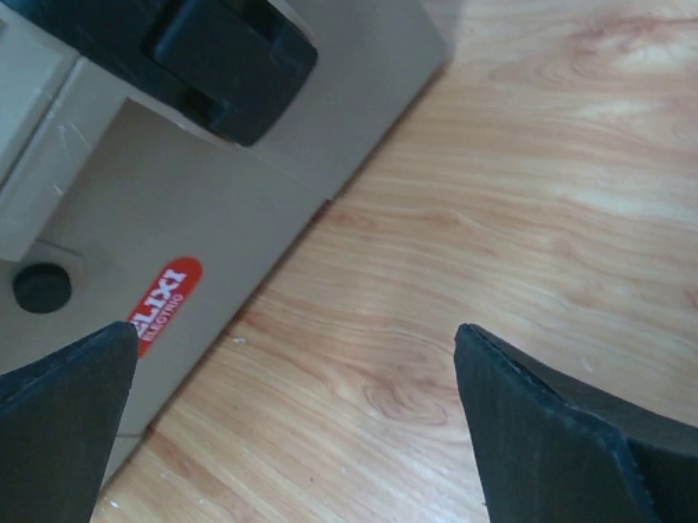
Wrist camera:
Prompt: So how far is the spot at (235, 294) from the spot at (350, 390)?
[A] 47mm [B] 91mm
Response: [B]

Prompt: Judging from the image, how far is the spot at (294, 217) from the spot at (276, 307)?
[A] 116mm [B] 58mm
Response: [B]

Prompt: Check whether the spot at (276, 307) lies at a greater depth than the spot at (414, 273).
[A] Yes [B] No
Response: [A]

